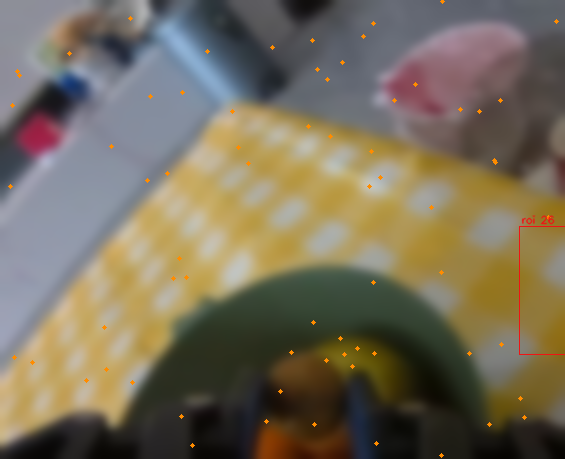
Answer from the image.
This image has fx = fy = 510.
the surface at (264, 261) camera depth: 401 mm
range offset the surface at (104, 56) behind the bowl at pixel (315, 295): 1421 mm
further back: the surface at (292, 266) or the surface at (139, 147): the surface at (139, 147)
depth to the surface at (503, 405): 220 mm
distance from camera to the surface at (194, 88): 1701 mm
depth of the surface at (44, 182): 1583 mm
